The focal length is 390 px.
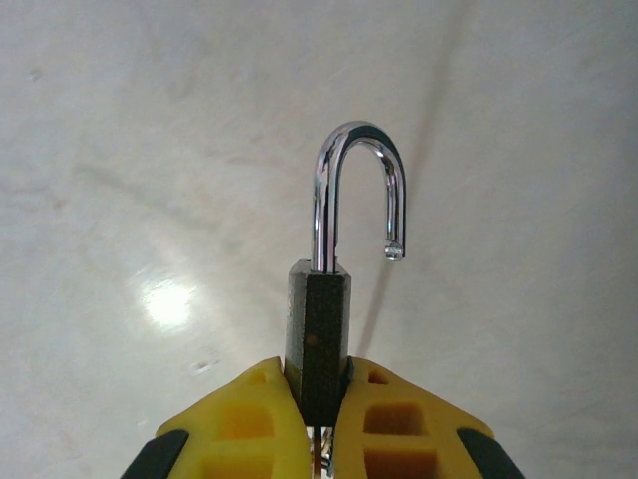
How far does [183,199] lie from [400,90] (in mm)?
89

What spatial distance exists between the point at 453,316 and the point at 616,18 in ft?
0.351

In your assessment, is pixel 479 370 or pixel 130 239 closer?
pixel 479 370

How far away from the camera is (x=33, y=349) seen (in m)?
0.165

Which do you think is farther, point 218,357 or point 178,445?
point 218,357

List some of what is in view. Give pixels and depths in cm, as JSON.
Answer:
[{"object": "desk", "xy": [120, 150], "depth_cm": 15.4}, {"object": "shackle", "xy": [322, 200], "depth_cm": 7.8}, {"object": "padlock", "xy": [319, 329], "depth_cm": 7.3}]

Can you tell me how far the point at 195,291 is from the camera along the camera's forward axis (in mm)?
150

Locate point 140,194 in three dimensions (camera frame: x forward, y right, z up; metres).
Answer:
(0.153, -0.069, 0.018)

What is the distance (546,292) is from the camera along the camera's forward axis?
0.420ft

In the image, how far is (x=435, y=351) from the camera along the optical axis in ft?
0.444

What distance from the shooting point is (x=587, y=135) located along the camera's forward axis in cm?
12.4

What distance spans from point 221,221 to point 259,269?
0.92 inches

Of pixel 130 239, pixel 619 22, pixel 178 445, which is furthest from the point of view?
pixel 130 239

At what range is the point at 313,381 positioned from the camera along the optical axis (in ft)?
0.238

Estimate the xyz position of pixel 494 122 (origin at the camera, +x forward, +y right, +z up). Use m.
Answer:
(0.129, 0.060, 0.039)

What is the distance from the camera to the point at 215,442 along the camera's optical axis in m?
0.061

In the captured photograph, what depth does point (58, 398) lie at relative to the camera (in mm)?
163

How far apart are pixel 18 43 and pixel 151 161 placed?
0.078 metres
